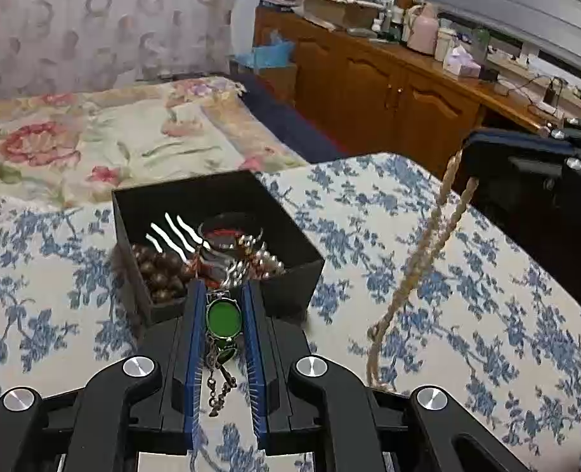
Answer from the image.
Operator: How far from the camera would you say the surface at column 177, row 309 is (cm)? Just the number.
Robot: 22.9
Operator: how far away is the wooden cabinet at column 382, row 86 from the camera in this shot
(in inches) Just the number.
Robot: 61.8
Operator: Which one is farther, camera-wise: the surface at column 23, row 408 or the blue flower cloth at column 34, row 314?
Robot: blue flower cloth at column 34, row 314
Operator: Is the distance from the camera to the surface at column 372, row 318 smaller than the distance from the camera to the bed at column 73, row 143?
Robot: yes
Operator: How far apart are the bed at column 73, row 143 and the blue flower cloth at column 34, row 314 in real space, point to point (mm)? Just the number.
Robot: 882
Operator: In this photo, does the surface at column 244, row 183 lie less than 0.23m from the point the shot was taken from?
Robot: no
